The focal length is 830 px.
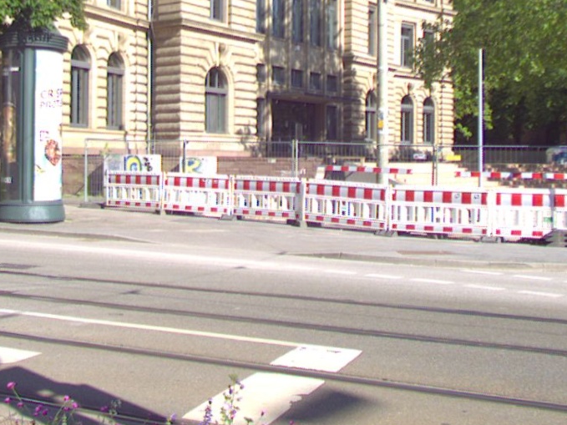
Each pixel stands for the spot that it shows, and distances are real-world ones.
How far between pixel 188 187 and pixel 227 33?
593 inches

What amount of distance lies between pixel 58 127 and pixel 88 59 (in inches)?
480

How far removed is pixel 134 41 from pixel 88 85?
3.51 metres

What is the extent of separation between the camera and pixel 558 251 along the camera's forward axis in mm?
16055

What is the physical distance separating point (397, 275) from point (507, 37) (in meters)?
23.0

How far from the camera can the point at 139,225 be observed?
786 inches

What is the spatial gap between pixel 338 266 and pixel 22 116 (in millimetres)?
9314

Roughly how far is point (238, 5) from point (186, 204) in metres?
13.2

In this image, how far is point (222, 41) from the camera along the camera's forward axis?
117ft

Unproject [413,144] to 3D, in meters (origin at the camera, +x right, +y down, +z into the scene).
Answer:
(8.30, -4.33, 55.44)

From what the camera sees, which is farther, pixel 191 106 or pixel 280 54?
pixel 280 54

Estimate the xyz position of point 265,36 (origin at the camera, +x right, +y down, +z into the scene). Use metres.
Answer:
(-0.89, -8.18, 39.51)

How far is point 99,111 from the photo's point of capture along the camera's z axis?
31.1m

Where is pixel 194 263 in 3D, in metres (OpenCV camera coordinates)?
(-1.37, 0.76, 12.83)

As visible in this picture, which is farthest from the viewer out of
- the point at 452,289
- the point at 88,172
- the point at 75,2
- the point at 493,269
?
the point at 88,172

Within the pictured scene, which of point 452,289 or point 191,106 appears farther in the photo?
point 191,106

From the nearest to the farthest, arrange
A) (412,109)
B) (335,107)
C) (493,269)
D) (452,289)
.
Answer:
(452,289) → (493,269) → (335,107) → (412,109)

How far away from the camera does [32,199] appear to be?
18771mm

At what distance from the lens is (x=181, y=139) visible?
33546mm

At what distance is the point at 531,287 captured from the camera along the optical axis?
36.2 feet

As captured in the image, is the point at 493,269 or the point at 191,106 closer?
the point at 493,269

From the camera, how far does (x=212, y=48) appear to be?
34.9 m

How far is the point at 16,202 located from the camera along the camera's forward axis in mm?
18682
